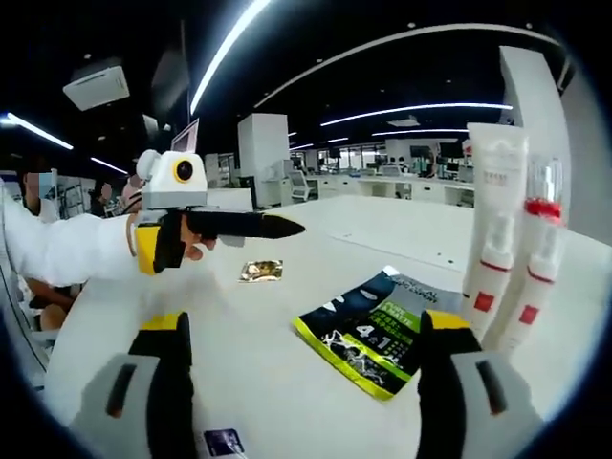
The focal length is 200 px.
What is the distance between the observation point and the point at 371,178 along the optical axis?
266.0 cm

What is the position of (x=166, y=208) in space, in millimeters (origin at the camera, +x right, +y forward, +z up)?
(-158, 190, 22)

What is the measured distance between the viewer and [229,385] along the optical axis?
0.364 feet

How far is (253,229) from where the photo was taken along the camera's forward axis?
214 mm

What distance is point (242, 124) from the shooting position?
14.386 feet

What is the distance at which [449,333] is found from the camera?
0.065m

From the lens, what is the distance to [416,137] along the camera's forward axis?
4395 millimetres

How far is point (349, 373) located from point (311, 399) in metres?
0.035

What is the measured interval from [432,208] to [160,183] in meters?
0.770

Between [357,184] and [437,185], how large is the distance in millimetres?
1106

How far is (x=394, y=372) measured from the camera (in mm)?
111

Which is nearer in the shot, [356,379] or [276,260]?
[356,379]

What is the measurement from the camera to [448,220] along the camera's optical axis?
1.549 feet

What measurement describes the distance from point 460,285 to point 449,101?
481.5cm

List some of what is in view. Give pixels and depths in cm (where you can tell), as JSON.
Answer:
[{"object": "upright skincare products", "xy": [508, 251]}, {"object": "small dark card", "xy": [227, 442]}, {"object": "sachet", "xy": [376, 333], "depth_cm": 15.4}, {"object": "small gold packet", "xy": [260, 272], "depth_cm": 29.7}, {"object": "desk", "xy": [249, 373], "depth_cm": 12.5}]

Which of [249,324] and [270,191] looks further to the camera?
[270,191]

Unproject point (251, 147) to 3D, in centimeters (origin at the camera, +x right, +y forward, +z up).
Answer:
(-125.5, 429.3, 186.3)

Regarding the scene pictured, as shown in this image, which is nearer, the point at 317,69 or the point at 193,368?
the point at 193,368
